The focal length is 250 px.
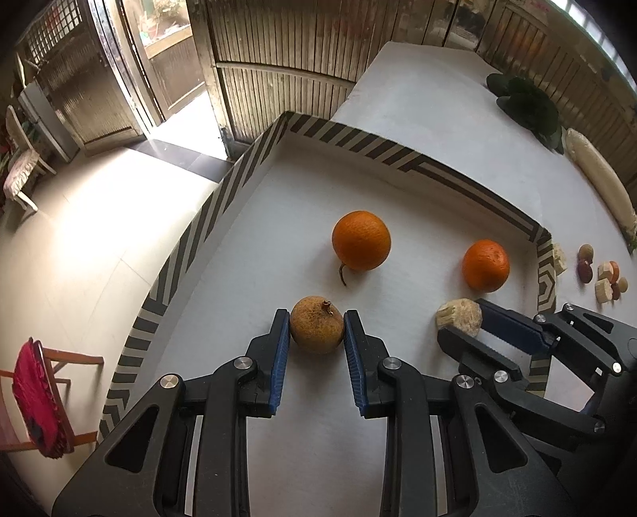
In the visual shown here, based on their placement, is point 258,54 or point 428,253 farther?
point 258,54

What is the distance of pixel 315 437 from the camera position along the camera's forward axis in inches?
4.16

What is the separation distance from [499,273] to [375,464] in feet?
0.434

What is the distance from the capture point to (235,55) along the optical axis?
599 millimetres

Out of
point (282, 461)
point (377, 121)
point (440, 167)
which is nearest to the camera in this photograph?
point (282, 461)

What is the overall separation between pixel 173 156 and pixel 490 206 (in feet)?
5.035

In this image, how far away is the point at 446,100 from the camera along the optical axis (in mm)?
230

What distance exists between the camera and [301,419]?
109 millimetres

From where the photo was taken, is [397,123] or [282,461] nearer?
[282,461]

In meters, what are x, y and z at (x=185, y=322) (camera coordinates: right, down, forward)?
(-0.075, 0.036, 0.125)

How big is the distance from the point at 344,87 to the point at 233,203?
26.58 inches

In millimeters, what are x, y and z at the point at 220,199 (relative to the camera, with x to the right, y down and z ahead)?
(-52, -33, 125)

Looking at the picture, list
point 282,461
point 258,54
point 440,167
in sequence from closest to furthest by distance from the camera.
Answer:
point 282,461 < point 440,167 < point 258,54

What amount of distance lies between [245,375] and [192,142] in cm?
154.9

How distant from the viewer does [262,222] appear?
0.150 meters

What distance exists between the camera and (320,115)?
2.414ft

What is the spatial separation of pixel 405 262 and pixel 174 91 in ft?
6.424

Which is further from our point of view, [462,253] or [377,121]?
[377,121]

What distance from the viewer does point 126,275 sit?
90.9cm

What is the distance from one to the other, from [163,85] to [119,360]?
187.5 centimetres

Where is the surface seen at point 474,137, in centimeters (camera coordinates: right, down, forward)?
(17.6, -13.6, 20.5)

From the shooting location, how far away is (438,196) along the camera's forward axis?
6.01 inches

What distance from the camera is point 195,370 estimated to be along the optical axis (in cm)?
11.5
